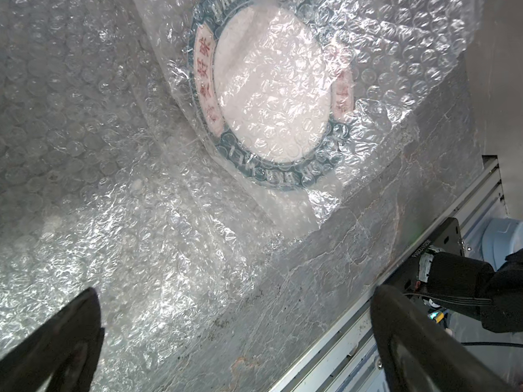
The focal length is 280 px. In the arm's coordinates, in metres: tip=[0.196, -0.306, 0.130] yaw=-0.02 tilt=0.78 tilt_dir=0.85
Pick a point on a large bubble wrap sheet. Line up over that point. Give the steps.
Large bubble wrap sheet: at (40, 173)
Spot straight below the gripper: (150, 249)
Offset right in the image ≈ -0.063 m
Offset up in the image ≈ 0.047 m
Image right, in the arm's axes = (cos(yaw), sin(yaw)) = (cos(-0.02), sin(-0.02)) = (1.000, -0.020)
Image up, in the arm's axes = (-sin(yaw), cos(yaw)) = (0.020, 1.000)
Move = offset right × image right + offset up × image up = -0.063 × (1.000, -0.020) + 0.047 × (0.020, 1.000) = (-0.062, 0.048) m
Goal = tip + move = (0.196, -0.306) + (-0.062, 0.048) = (0.134, -0.258) m
Length of the move = √((-0.062)² + 0.048²) = 0.078 m
Lined up to begin with (within 0.02 m)? 0.078 ≥ 0.02, so no
